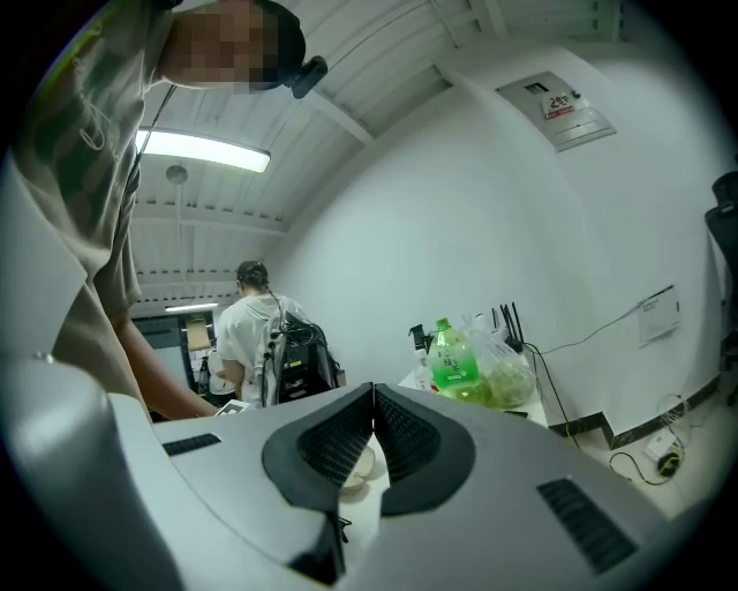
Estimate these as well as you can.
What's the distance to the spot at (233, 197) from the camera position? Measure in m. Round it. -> It's about 1.63 m away.
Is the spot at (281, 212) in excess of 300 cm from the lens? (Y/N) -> N.
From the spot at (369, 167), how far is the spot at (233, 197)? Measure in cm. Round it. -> Estimated: 169 cm.
